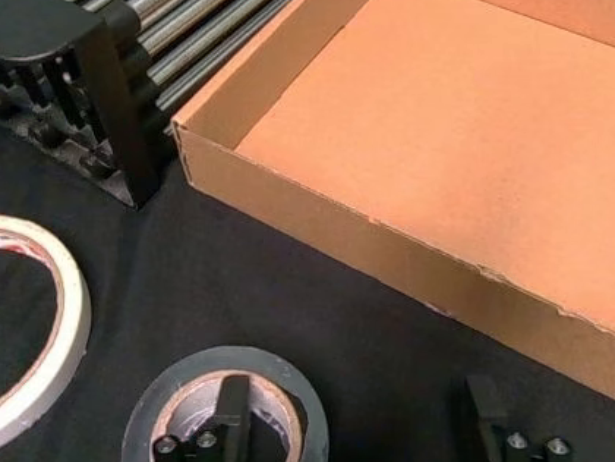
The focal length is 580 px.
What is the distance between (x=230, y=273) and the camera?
0.740ft

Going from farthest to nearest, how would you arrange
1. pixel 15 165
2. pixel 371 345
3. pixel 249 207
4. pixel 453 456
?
pixel 15 165
pixel 249 207
pixel 371 345
pixel 453 456

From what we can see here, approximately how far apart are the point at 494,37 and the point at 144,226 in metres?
0.208

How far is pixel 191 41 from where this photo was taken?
22.7 cm

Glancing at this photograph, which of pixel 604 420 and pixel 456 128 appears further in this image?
pixel 456 128

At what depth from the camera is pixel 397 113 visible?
0.272 m

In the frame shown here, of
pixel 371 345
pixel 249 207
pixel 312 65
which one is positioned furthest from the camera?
pixel 312 65

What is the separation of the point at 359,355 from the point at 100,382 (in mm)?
90

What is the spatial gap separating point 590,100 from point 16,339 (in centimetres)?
27.4

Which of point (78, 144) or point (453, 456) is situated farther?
point (78, 144)

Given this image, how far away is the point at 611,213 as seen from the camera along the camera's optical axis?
0.239 metres

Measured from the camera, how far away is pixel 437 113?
273 millimetres

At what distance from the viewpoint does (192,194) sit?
0.811ft

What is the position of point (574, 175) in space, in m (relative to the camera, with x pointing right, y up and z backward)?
(0.120, 0.025, -0.251)

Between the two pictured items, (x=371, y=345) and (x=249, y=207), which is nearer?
(x=371, y=345)

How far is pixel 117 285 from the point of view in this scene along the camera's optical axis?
8.80 inches

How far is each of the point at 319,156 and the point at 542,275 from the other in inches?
4.20

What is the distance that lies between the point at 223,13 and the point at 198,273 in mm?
106

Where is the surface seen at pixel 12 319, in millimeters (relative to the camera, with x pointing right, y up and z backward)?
(-108, -32, -217)

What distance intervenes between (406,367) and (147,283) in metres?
0.102

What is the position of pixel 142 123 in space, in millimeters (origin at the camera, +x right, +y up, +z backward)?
(-62, 41, -221)

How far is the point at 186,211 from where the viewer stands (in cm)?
24.2

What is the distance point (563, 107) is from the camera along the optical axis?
0.274m
